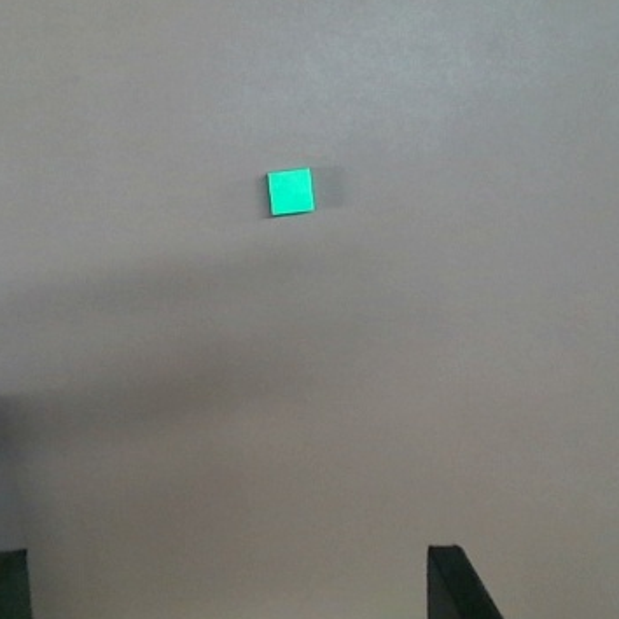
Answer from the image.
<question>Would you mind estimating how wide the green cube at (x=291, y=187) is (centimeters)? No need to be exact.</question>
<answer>4 centimeters</answer>
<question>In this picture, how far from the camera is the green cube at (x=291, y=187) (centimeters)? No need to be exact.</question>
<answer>57 centimeters</answer>
